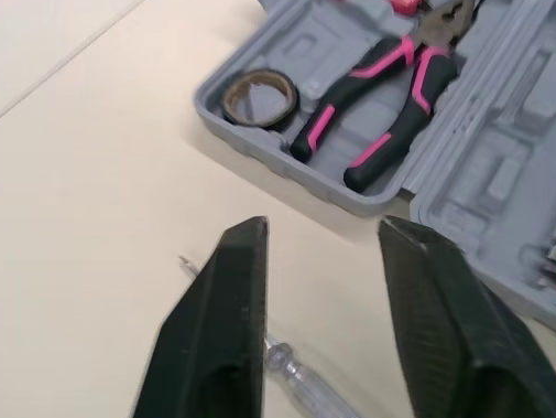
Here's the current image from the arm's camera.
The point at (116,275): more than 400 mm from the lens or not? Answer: no
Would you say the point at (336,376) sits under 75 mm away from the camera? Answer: no
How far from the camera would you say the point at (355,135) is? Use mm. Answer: 224
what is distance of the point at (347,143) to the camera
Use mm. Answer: 222
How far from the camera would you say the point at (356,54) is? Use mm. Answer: 247
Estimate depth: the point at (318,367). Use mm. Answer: 183
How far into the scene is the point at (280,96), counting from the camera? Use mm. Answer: 235
